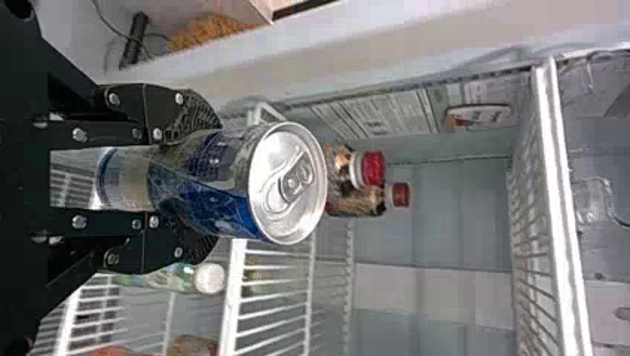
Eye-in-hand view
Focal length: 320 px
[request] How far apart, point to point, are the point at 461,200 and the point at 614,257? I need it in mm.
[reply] roughly 218 mm
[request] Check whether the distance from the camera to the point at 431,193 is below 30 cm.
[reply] Nope.
